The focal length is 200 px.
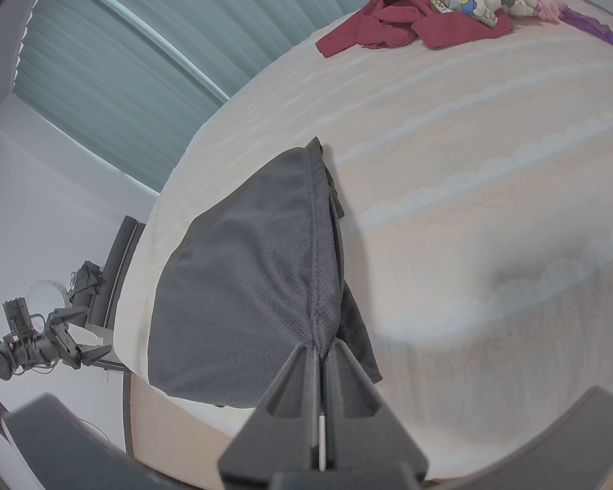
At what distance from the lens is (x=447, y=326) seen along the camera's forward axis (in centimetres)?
7.9

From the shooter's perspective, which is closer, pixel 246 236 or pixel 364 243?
pixel 364 243

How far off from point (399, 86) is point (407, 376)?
0.853ft

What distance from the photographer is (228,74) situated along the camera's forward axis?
112.5cm

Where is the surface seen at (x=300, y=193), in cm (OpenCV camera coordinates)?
(-0.5, -3.9, 14.8)

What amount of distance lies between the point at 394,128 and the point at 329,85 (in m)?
0.194

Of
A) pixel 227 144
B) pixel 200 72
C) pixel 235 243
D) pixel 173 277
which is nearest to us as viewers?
pixel 235 243

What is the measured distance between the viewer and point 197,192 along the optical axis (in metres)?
0.417

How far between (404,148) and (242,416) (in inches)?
9.55

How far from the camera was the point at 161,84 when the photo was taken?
3.511 feet

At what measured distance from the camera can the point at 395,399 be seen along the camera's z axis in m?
0.079

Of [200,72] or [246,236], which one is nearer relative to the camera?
[246,236]

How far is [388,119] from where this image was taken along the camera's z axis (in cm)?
15.8

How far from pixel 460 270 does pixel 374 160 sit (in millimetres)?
108

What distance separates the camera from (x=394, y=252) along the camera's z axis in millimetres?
113

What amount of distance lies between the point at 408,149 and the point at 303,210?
0.096 metres

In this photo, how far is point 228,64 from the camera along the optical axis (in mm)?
1054

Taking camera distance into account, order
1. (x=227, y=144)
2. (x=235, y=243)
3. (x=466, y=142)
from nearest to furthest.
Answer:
1. (x=466, y=142)
2. (x=235, y=243)
3. (x=227, y=144)

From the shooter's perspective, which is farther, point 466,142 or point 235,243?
point 235,243

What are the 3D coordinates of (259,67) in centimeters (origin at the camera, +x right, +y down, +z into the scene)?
(-35.4, -127.9, 110.6)

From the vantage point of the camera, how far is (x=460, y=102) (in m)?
0.116

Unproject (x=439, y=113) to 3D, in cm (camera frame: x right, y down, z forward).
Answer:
(11.2, -11.2, 12.6)

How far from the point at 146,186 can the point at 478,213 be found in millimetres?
2826
